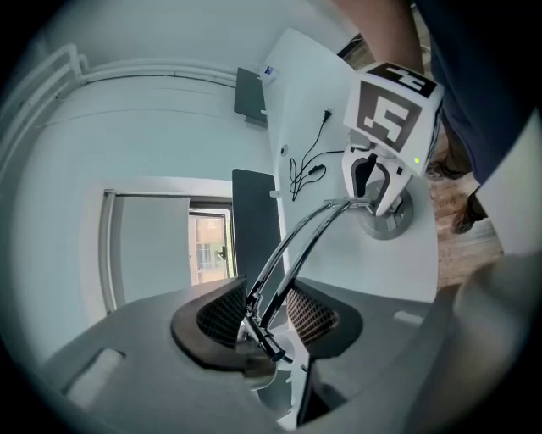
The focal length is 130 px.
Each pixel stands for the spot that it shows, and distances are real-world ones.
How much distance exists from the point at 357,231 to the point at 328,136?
369 millimetres

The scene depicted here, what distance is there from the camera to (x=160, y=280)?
1.750 feet

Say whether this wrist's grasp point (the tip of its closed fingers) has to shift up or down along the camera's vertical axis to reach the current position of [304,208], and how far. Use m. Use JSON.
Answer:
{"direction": "up", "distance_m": 0.084}

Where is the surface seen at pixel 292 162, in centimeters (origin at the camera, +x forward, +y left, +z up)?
(59.6, -11.2, 26.2)

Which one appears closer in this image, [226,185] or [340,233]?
[340,233]

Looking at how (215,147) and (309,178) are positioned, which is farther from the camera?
(215,147)

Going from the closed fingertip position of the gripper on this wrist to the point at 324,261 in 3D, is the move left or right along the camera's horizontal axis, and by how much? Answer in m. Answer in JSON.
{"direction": "right", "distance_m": 0.180}

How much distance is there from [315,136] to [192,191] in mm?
725

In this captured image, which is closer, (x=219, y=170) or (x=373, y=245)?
(x=373, y=245)

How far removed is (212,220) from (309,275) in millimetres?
935

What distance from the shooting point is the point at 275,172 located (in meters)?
0.72

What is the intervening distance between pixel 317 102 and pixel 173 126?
794mm

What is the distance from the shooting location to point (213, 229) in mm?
1077

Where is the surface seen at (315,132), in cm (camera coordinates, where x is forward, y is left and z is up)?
(48.1, -19.8, 36.0)

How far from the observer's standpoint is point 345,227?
13.91 inches

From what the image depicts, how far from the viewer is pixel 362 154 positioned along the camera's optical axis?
0.445 ft

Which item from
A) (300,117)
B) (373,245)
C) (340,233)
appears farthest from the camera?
(300,117)

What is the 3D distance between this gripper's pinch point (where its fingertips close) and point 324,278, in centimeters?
37.3

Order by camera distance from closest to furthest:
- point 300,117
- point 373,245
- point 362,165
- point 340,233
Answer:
point 362,165 < point 373,245 < point 340,233 < point 300,117

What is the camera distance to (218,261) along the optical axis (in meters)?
1.04

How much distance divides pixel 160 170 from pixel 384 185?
783 mm

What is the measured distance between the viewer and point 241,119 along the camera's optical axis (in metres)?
0.84

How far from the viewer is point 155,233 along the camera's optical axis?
57.6 cm

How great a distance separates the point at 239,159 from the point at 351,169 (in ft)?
2.32

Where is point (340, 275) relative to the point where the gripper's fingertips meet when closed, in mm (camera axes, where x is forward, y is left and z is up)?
(239, -211, -132)

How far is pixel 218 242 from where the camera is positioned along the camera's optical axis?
1.08m

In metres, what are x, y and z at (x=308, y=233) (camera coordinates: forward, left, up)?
(0.482, -0.151, -0.070)
